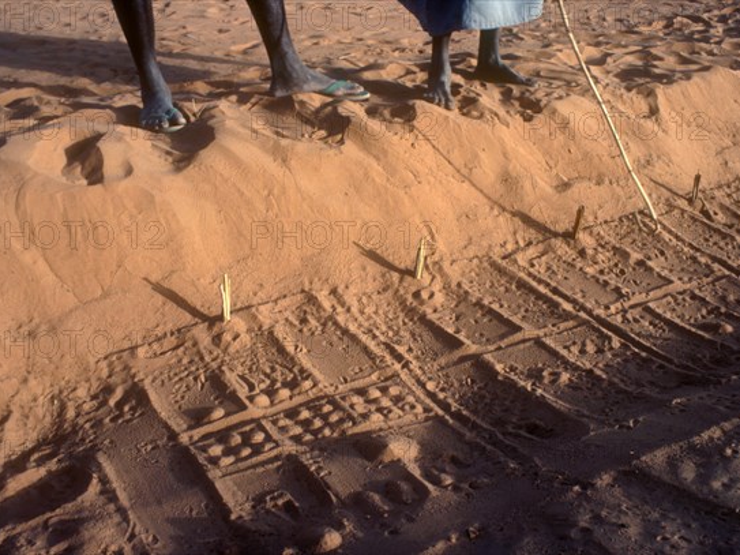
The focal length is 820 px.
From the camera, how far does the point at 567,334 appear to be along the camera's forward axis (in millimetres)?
3272

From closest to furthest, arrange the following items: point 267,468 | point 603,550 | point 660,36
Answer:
point 603,550 < point 267,468 < point 660,36

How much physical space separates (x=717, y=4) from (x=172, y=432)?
6782 mm

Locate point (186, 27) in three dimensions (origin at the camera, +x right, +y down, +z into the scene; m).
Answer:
(-1.46, -1.98, 6.52)

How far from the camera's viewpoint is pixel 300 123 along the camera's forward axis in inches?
154

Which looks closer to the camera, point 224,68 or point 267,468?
point 267,468

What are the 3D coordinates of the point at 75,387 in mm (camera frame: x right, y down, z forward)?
(-1043, 391, 2921)

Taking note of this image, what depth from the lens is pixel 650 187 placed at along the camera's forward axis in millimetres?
4272

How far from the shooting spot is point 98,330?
3087 millimetres

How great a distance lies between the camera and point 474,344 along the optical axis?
3191 mm

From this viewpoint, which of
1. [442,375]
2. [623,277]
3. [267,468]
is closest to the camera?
[267,468]

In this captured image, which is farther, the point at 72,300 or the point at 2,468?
the point at 72,300

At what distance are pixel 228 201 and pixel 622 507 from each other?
6.49 ft

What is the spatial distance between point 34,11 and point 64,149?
159 inches

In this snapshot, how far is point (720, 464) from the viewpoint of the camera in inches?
94.5

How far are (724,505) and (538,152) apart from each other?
2.30 metres

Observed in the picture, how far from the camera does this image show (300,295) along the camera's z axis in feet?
11.1

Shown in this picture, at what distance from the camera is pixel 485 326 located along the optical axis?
331 cm

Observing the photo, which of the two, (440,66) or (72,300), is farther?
(440,66)

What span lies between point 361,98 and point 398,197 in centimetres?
74

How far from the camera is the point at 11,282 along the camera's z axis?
3.07m

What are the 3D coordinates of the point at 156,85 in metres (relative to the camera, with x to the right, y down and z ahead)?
(-0.99, -0.89, 3.82)

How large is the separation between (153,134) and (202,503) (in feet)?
6.07
